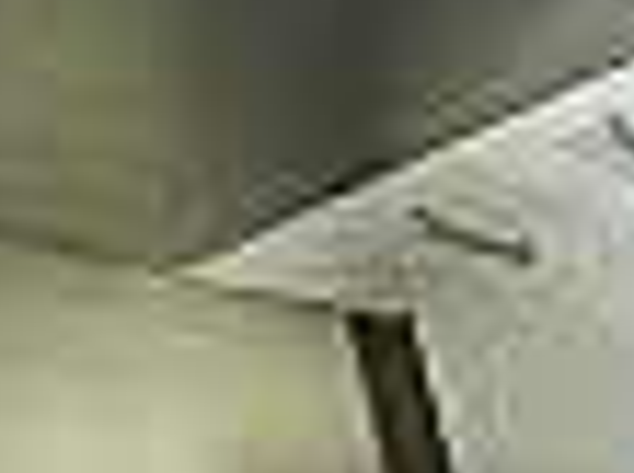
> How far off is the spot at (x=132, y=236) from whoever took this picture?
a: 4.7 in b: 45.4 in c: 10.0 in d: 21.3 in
b
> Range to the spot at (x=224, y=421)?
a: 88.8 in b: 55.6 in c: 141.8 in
b
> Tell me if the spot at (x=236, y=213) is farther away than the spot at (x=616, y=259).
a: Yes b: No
b
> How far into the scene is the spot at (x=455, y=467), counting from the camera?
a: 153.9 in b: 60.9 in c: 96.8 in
b
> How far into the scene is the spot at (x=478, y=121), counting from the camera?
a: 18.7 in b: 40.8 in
b
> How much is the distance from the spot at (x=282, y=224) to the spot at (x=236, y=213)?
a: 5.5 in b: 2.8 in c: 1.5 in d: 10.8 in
b
